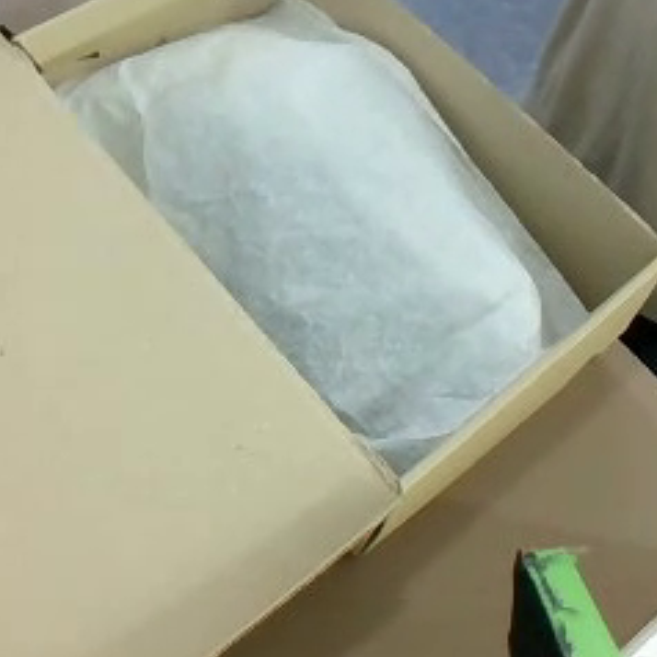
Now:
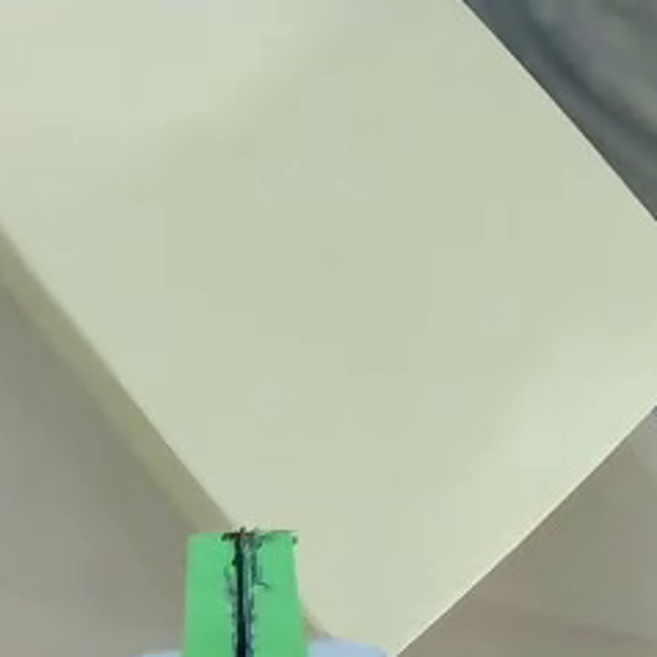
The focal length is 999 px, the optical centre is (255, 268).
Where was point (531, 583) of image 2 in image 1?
[562, 505]
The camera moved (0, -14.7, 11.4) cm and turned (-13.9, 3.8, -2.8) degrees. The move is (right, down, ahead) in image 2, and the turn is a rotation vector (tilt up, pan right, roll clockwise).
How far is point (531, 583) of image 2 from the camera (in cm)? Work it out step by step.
In image 1: (562, 505)
Lens distortion: too large to triangulate
Depth ~ 46.1 cm
